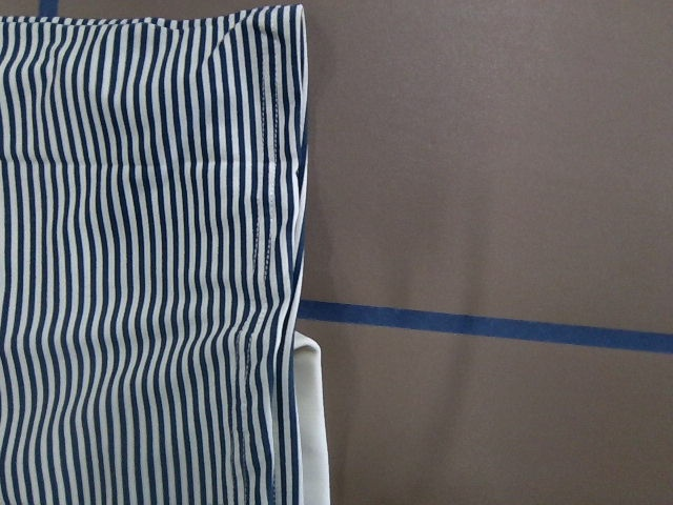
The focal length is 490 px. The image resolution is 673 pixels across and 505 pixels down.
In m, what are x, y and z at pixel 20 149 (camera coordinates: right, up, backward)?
(-0.160, 0.051, -0.244)

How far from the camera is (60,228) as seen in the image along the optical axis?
24.3cm

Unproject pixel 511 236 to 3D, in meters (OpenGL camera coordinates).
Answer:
(0.088, 0.007, -0.247)

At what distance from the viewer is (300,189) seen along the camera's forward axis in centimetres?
24.0

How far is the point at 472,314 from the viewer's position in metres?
0.247

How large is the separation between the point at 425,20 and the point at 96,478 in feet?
0.932

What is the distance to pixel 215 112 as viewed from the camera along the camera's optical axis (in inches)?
9.41

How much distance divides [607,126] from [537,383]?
0.135 metres

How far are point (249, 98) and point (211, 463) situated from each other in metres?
0.180

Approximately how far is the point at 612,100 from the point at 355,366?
7.44 inches

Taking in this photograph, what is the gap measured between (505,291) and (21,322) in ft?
0.797

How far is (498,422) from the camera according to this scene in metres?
0.245

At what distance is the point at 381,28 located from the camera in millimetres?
251

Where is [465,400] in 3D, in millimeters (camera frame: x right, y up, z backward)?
(64, -75, -245)

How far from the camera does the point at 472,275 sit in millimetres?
247

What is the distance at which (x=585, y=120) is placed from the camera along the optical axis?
248mm

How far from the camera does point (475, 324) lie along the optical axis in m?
0.246

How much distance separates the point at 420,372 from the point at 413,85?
0.482 ft
